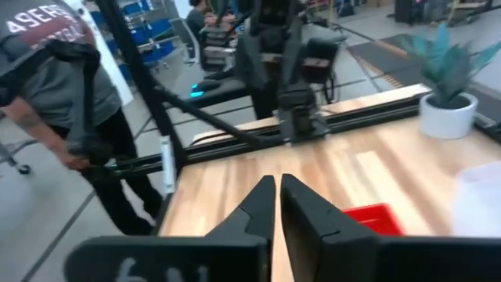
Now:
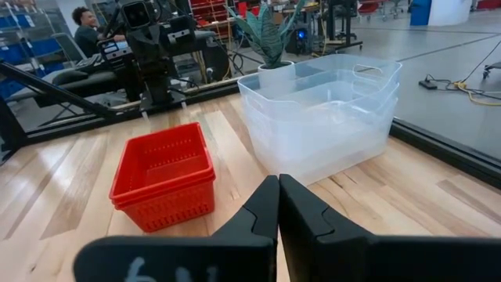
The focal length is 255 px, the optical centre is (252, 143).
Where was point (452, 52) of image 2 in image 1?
out of view
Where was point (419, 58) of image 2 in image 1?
out of view
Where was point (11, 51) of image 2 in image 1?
[137, 33]
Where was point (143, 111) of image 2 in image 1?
[288, 141]
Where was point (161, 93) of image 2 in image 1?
[305, 123]
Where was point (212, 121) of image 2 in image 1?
[369, 170]
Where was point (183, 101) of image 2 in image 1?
[327, 133]
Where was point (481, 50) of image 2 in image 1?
out of view
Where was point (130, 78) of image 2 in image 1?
[259, 88]
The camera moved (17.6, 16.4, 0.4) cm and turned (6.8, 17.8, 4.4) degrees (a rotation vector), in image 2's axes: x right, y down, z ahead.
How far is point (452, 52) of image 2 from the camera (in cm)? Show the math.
Same point in image 1: out of view, so can't triangulate
Estimated depth ≈ 375.3 cm
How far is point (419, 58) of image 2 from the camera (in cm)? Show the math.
Same point in image 1: out of view, so can't triangulate
Estimated depth ≈ 377.4 cm
